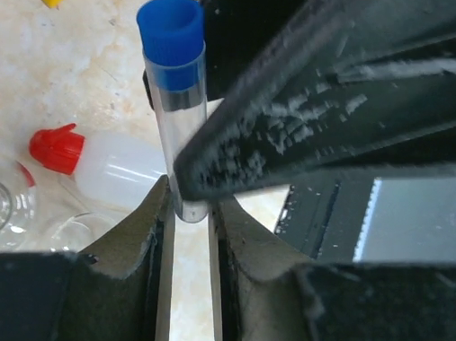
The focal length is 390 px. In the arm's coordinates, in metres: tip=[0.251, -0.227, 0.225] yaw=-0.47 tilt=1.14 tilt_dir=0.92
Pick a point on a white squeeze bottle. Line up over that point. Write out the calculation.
White squeeze bottle: pixel (114, 164)
Spot straight below the gripper: (191, 187)
Gap right in the picture ≈ 0.002 m
Gap up in the picture ≈ 0.035 m
Picture right, in the arm's axes = (cos(yaw), sin(yaw)) = (cos(-0.47), sin(-0.47)) = (0.892, -0.453)
Picture up, in the arm's axes = (-sin(yaw), cos(yaw)) = (0.453, 0.892)
Move = gap right * picture right + gap up * picture up = 0.002 * (0.892, -0.453) + 0.035 * (0.453, 0.892) = (0.018, 0.030) m
New position = tip + move = (0.251, -0.227) + (0.018, 0.030) = (0.269, -0.197) m
Length of the move = sqrt(0.018^2 + 0.030^2) = 0.035 m
Already lined up (within 0.02 m)? 0.035 >= 0.02, so no
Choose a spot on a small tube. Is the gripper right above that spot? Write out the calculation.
Small tube: pixel (170, 16)
Spot straight below the gripper: (191, 187)
Gap right in the picture ≈ -0.035 m
Gap up in the picture ≈ 0.023 m
Picture right, in the arm's axes = (cos(yaw), sin(yaw)) = (cos(-0.47), sin(-0.47)) = (0.892, -0.453)
Picture up, in the arm's axes = (-sin(yaw), cos(yaw)) = (0.453, 0.892)
Move = gap right * picture right + gap up * picture up = -0.035 * (0.892, -0.453) + 0.023 * (0.453, 0.892) = (-0.021, 0.036) m
New position = tip + move = (0.251, -0.227) + (-0.021, 0.036) = (0.230, -0.191) m
Length of the move = sqrt((-0.021)^2 + 0.036^2) = 0.042 m
Lined up (within 0.02 m)? 0.042 >= 0.02, so no
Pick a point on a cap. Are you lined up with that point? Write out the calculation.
Cap: pixel (57, 144)
Spot straight below the gripper: (191, 187)
Gap right in the picture ≈ -0.042 m
Gap up in the picture ≈ 0.047 m
Picture right, in the arm's axes = (cos(yaw), sin(yaw)) = (cos(-0.47), sin(-0.47)) = (0.892, -0.453)
Picture up, in the arm's axes = (-sin(yaw), cos(yaw)) = (0.453, 0.892)
Move = gap right * picture right + gap up * picture up = -0.042 * (0.892, -0.453) + 0.047 * (0.453, 0.892) = (-0.016, 0.061) m
New position = tip + move = (0.251, -0.227) + (-0.016, 0.061) = (0.235, -0.166) m
Length of the move = sqrt((-0.016)^2 + 0.061^2) = 0.063 m
Lined up (within 0.02 m)? 0.063 >= 0.02, so no
